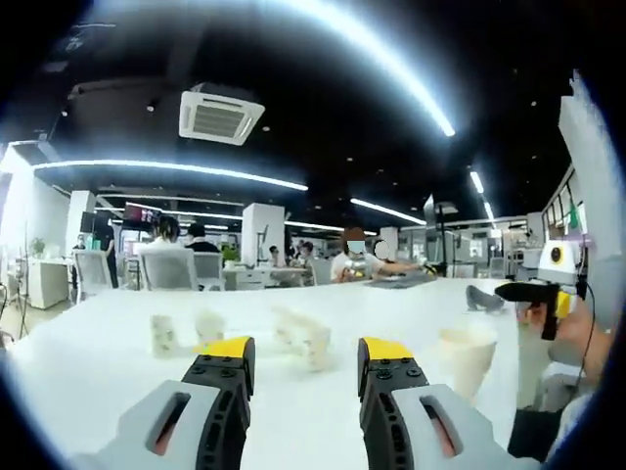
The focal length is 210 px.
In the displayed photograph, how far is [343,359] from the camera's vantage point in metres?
0.332

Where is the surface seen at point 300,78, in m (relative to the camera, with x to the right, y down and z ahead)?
(-0.107, -1.692, 1.605)

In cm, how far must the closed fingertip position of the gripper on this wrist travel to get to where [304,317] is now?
23.3

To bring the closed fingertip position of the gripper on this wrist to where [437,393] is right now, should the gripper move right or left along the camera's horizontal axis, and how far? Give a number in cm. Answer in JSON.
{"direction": "right", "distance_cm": 4.9}

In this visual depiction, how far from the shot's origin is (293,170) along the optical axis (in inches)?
144.47

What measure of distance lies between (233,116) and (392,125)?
6.512ft

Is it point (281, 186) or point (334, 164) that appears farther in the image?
point (281, 186)

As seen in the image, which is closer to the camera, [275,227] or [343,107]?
[343,107]

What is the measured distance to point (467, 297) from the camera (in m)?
0.563

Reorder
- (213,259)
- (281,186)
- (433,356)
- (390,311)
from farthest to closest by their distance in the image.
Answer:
(281,186) > (213,259) > (390,311) > (433,356)

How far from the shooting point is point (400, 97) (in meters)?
1.727

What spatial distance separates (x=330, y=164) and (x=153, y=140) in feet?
10.094

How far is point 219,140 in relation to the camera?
229.2 centimetres

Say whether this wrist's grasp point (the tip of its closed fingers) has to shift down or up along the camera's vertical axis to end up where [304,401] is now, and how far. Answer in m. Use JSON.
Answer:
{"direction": "down", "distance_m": 0.149}

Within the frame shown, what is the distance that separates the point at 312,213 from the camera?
17.493 feet

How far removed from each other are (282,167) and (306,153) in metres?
0.672

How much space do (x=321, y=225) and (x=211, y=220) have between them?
316.6cm

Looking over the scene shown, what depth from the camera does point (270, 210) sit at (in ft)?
17.409

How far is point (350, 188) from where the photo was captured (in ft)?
14.228

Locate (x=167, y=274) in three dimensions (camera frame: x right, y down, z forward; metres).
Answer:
(-0.907, 0.184, 1.075)

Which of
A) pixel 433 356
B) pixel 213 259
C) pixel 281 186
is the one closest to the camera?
pixel 433 356

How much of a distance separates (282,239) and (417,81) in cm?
464.3

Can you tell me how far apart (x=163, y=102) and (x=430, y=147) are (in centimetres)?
379.0

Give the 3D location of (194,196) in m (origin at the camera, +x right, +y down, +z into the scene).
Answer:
(-3.028, -1.269, 4.647)

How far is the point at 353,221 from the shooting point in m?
5.259

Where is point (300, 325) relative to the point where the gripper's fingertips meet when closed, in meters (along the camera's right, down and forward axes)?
(-0.014, 0.077, 0.190)

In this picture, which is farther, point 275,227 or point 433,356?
point 275,227
